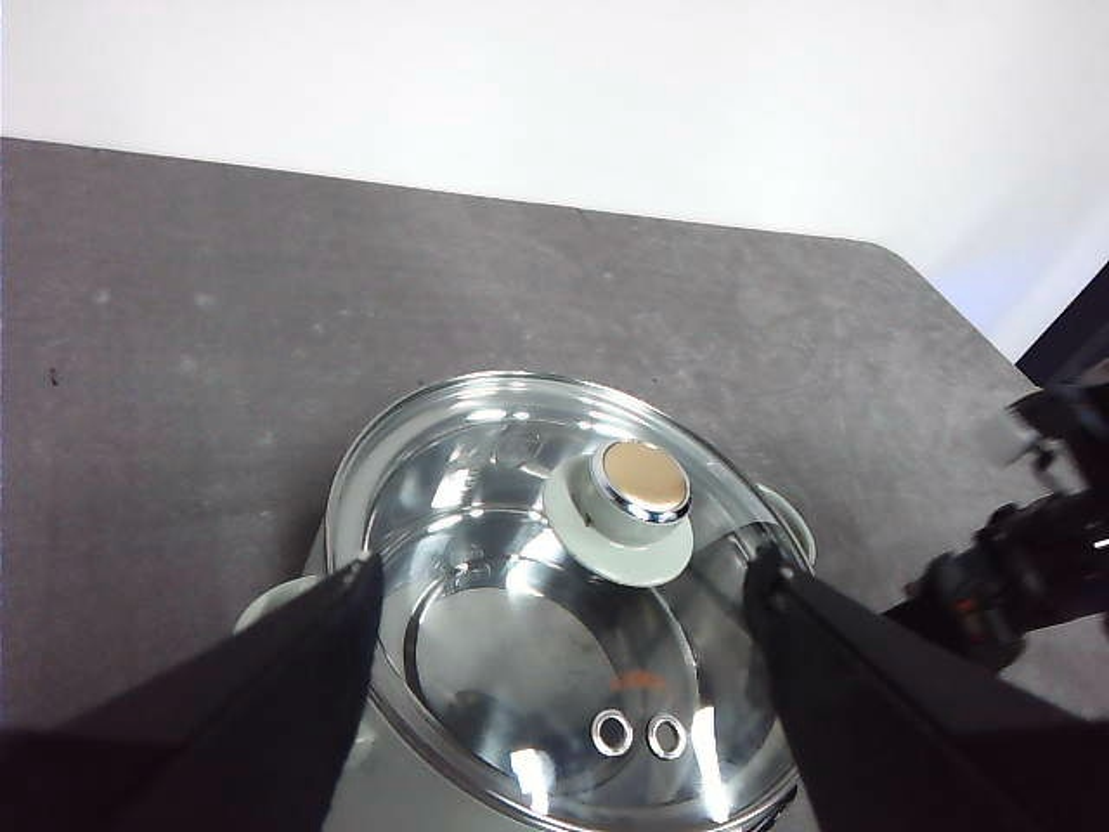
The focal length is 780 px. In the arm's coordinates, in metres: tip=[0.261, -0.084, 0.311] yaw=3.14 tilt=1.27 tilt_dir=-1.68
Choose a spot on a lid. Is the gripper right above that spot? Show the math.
Lid: at (555, 598)
Going straight down, the gripper lands: below the image
Gap right in the image ≈ 0.081 m
Gap up in the image ≈ 0.205 m
Image right, in the arm's axes = (cos(yaw), sin(yaw)) = (cos(3.14), sin(3.14)) = (-1.000, 0.002)
Image up, in the arm's axes = (-sin(yaw), cos(yaw)) = (-0.002, -1.000)
Move = gap right · image right + gap up · image up = 0.081 · (-1.000, 0.002) + 0.205 · (-0.002, -1.000) = (-0.081, -0.205) m
Goal = tip + move = (0.261, -0.084) + (-0.081, -0.205) = (0.180, -0.289) m
Distance to move = √((-0.081)² + (-0.205)²) = 0.220 m
Lined up (within 0.02 m)? 0.220 ≥ 0.02, so no
